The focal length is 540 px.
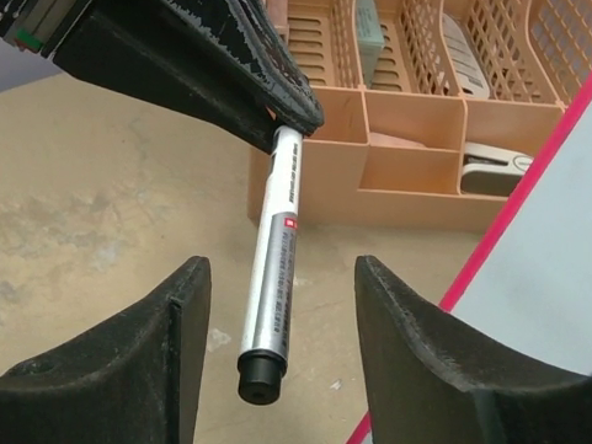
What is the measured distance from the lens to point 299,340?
370 mm

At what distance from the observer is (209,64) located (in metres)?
0.165

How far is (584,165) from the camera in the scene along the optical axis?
0.204 m

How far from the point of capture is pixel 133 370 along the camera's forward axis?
73 millimetres

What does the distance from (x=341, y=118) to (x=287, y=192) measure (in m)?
0.282

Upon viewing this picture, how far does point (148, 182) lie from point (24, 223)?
101mm

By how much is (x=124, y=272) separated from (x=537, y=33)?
51.1 cm

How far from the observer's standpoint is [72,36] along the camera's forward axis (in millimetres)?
153

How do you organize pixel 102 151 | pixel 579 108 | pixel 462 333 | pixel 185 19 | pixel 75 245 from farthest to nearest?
pixel 102 151 → pixel 75 245 → pixel 579 108 → pixel 185 19 → pixel 462 333

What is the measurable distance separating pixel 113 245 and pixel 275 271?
0.995ft

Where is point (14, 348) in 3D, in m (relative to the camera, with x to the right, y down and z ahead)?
(-0.185, 0.083, 0.346)

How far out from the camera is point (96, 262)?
393 mm

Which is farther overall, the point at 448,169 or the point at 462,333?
the point at 448,169

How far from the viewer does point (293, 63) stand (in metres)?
0.187

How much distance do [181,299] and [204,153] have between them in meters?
0.381

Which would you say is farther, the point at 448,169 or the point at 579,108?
the point at 448,169

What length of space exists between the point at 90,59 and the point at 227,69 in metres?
0.041

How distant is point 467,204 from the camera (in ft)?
1.373

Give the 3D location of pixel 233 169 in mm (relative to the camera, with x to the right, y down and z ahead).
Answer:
(-55, -46, 467)

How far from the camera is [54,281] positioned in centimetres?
38.0

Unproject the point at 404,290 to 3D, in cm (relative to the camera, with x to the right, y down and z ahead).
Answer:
(2.3, 1.5, 11.4)

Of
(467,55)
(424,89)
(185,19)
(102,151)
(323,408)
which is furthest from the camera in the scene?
(467,55)

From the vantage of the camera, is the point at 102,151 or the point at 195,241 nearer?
the point at 195,241
